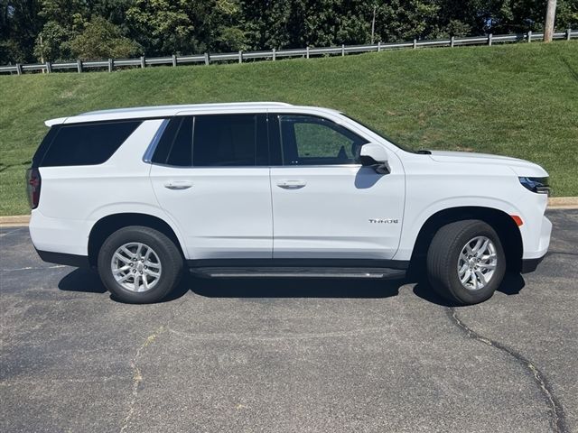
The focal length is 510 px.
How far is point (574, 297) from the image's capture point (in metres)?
4.89

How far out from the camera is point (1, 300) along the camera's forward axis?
5289mm

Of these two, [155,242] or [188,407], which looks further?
[155,242]

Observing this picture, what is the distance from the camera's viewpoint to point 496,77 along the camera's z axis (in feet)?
67.7

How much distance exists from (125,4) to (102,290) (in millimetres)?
49271

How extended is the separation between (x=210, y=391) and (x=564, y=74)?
2159 cm

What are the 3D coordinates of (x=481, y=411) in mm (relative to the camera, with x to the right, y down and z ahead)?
(1177, 1193, 3107)

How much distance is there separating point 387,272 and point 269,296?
4.06 ft

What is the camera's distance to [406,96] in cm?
1995

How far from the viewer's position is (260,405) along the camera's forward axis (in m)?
3.24

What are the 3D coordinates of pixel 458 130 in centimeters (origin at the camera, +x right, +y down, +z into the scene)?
(531, -271, 1598)

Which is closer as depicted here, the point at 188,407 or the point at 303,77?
the point at 188,407

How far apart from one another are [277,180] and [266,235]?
525mm

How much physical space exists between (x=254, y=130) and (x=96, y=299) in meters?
2.38

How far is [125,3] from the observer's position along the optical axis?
47969 millimetres

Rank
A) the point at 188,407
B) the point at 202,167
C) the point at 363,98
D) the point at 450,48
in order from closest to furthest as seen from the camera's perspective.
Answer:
the point at 188,407 < the point at 202,167 < the point at 363,98 < the point at 450,48

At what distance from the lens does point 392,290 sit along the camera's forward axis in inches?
204

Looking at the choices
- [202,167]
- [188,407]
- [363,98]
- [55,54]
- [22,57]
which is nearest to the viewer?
[188,407]

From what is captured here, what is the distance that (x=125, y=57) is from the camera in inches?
1475

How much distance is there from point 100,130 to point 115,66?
89.7 feet

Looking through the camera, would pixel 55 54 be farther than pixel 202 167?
Yes

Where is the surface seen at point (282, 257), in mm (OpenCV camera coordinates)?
(-64, 387, 4793)

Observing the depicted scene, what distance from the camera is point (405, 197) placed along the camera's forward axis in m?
4.56
